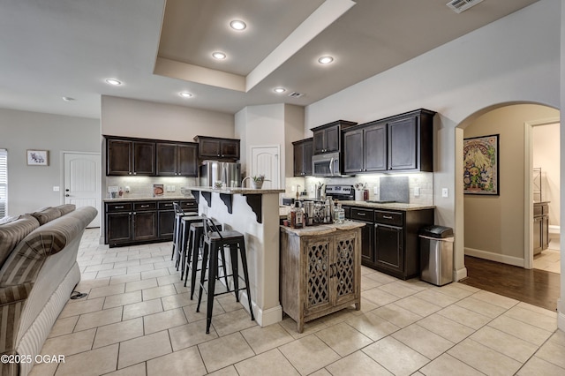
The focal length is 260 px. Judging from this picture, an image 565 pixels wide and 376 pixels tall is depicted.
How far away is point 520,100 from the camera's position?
115 inches

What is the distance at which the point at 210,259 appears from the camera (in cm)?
237

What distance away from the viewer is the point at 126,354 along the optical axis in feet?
6.57

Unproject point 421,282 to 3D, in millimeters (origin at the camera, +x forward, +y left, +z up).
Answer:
(3463, -1830, -1238)

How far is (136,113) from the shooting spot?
19.1ft

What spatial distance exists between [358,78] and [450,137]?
6.39 feet

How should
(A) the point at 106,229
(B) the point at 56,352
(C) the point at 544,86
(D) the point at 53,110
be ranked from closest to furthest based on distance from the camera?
1. (B) the point at 56,352
2. (C) the point at 544,86
3. (A) the point at 106,229
4. (D) the point at 53,110

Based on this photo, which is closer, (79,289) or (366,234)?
(79,289)

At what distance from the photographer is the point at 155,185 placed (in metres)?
6.15

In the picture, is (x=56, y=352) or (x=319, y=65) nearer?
(x=56, y=352)

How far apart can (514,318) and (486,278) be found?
3.91ft

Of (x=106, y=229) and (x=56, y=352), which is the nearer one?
(x=56, y=352)

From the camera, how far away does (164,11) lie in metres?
3.07

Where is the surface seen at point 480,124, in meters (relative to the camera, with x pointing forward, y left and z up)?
(4.51, -3.40, 1.10)

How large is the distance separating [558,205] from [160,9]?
350 inches

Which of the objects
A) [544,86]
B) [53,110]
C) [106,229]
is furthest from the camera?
[53,110]

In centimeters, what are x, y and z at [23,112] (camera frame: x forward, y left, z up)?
(671, 661, 193)

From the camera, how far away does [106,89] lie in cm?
520

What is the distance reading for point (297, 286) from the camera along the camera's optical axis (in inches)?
90.4

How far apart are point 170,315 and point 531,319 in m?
3.44

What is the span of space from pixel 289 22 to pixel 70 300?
420cm

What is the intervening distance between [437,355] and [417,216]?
190 centimetres

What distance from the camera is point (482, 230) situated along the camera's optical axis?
4.47m
